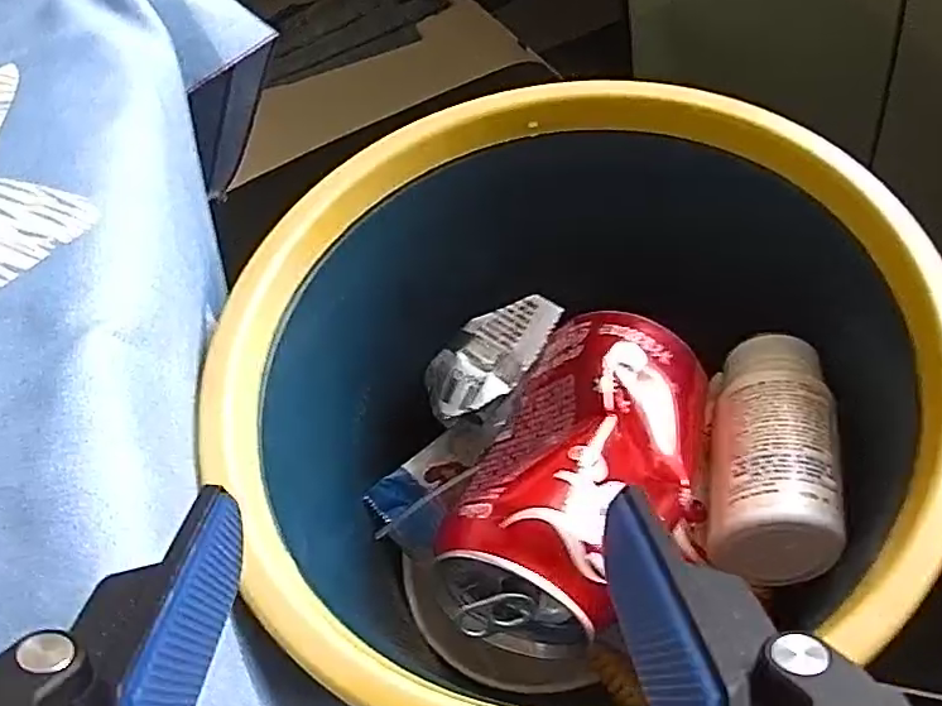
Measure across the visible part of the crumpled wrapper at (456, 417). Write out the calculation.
Physical size: about 10.2 cm
Edge pixels: (396, 541), (514, 302)
Apparent size = sqrt((514 - 396)^2 + (541 - 302)^2) = 267 px
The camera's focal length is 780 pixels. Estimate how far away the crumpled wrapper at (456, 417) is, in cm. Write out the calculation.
Distance = focal length * physical size / apparent size = 780 * 10.2 / 267 = 29.8 cm
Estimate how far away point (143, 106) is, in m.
0.281
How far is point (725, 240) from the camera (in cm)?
28.1
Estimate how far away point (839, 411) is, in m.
0.251
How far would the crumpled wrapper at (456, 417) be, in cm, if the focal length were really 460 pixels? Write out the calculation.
Distance = focal length * physical size / apparent size = 460 * 10.2 / 267 = 17.6 cm
